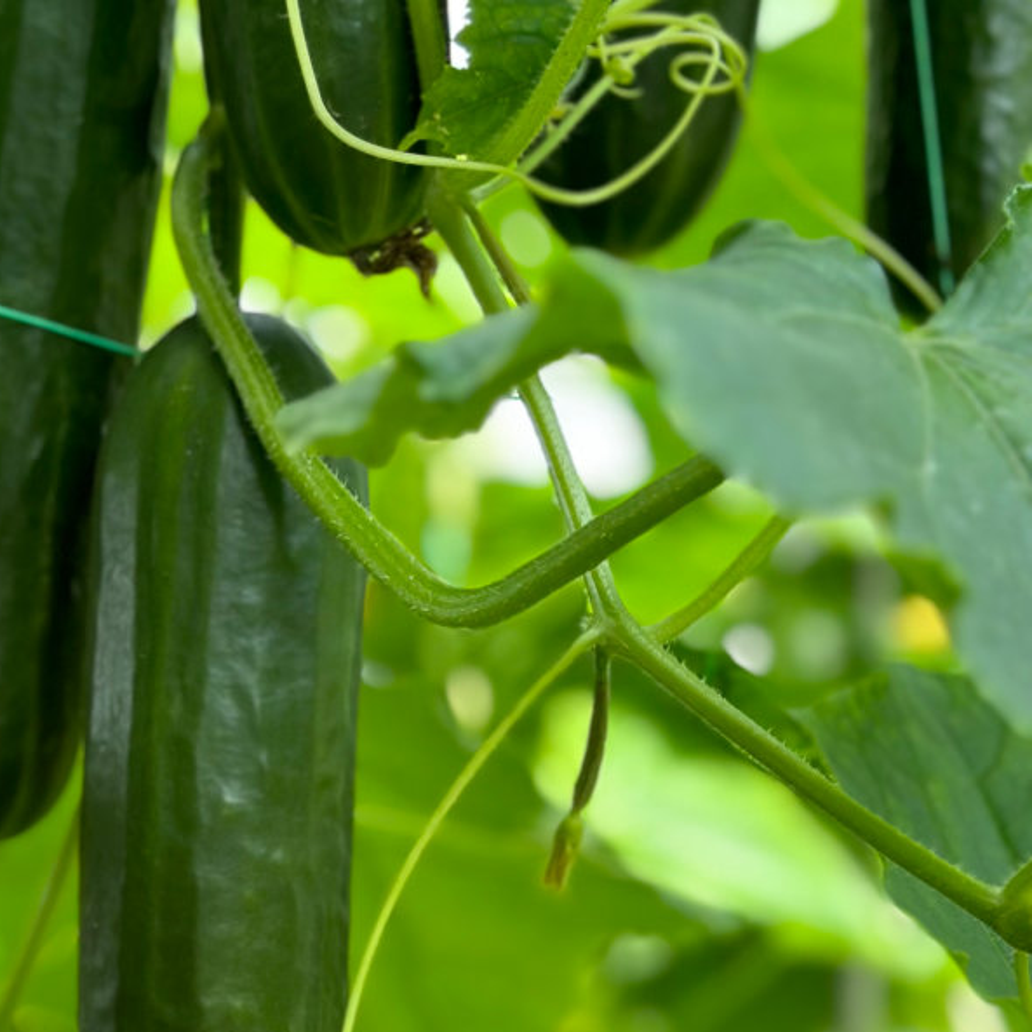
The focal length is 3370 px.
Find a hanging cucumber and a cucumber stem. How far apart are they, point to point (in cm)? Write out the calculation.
Hanging cucumber: at (213, 987), depth ≈ 45.1 cm
Cucumber stem: at (665, 662), depth ≈ 43.8 cm
Gap across the image ≈ 7.3 cm
Depth gap = 45.1 − 43.8 = 1.3 cm
Distance = √(gap across the image² + depth gap²) = √(7.3² + 1.3²) = 7.4 cm
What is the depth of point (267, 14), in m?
0.46
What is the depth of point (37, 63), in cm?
50.0
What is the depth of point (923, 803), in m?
0.54
